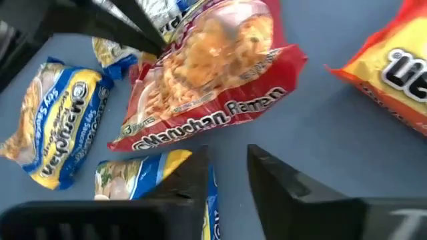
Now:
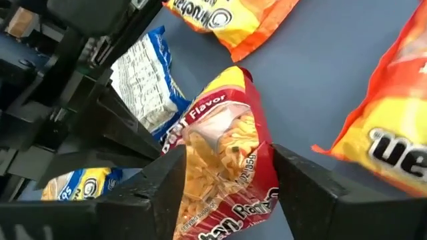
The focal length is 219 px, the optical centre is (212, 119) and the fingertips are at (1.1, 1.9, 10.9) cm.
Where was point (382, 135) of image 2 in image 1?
[401, 56]
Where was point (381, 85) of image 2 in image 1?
[416, 7]
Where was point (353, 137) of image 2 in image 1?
[370, 57]
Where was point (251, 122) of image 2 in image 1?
[271, 23]
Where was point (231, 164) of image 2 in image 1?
[247, 53]
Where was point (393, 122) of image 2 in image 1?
[416, 44]
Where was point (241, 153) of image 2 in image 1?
[259, 46]
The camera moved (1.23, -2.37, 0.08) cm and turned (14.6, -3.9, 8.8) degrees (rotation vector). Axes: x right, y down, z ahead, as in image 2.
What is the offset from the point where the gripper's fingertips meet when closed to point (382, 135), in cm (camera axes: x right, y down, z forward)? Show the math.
Match in image 1: (401, 56)
Lens distortion: small
Without the rotation = (401, 56) rotated by (-14.6, 3.9, -8.8) degrees = (409, 82)
Parallax in y = 82 - 135 = -53 px
Pixels from centre = 82 - 119 = -37 px
Depth = (focal length * move down - pixels from centre * move ahead) / parallax = (219 * (-2.37) - (-37) * 0.08) / (-53) = (-519.03 - (-2.96)) / (-53) = -516.07 / (-53) = 9.7 cm
Right of the camera = (x - centre x) * depth / focal length = (382 - 212) * 9.7 / 219 = 7.5 cm
Down from the camera = (y - centre y) * depth / focal length = (135 - 119) * 9.7 / 219 = 0.7 cm
From the fingertips = (right, down, depth) - fingertips = (7.5, 0.7, 9.7) - (1.1, 1.9, 10.9) = (6.4, -1.2, -1.2) cm
Between the fingers? no
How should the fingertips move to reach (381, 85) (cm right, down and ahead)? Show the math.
Match in image 1: (416, 7)
Lens distortion: small
Without the rotation = (416, 7) rotated by (-14.6, 3.9, -8.8) degrees = (406, 37)
Parallax in y = 37 - 85 = -48 px
Pixels from centre = 37 - 119 = -82 px
Depth = (focal length * move down - pixels from centre * move ahead) / parallax = (219 * (-2.37) - (-82) * 0.08) / (-48) = (-519.03 - (-6.56)) / (-48) = -512.47 / (-48) = 10.7 cm
Right of the camera: about 8.5 cm
Down from the camera: about -1.7 cm
From the fingertips = (right, down, depth) - fingertips = (8.5, -1.7, 10.7) - (1.1, 1.9, 10.9) = (7.4, -3.6, -0.2) cm
Between the fingers? no
